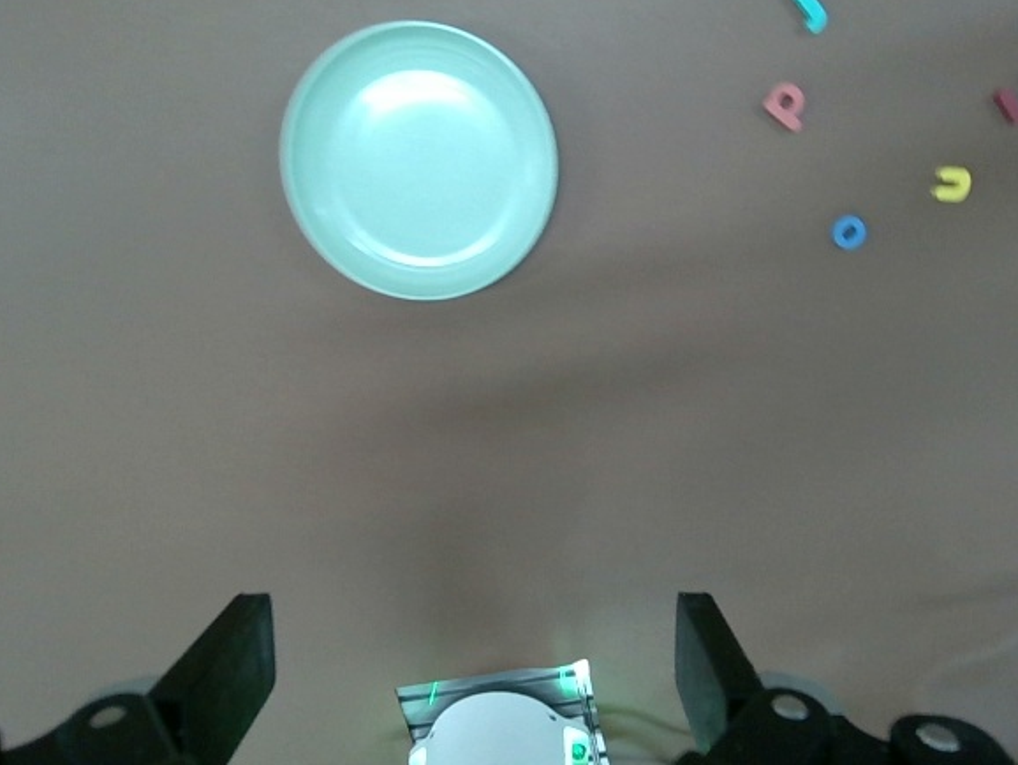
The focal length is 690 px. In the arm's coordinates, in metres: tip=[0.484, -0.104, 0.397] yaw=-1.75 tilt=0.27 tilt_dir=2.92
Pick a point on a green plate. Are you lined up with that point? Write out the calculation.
Green plate: at (421, 161)
Where the gripper would land: (510, 259)
Gap right in the image ≈ -0.065 m
Gap up in the image ≈ 0.072 m
Image right, in the arm's axes = (cos(yaw), sin(yaw)) = (cos(-1.75), sin(-1.75)) = (-0.178, -0.984)
Image up, in the arm's axes = (-sin(yaw), cos(yaw)) = (0.984, -0.178)
Move = gap right * image right + gap up * image up = -0.065 * (-0.178, -0.984) + 0.072 * (0.984, -0.178) = (0.082, 0.051) m
New position = tip + move = (0.484, -0.104) + (0.082, 0.051) = (0.566, -0.053) m
Length of the move = sqrt(0.082^2 + 0.051^2) = 0.097 m
Lined up (within 0.02 m)? 0.097 >= 0.02, so no
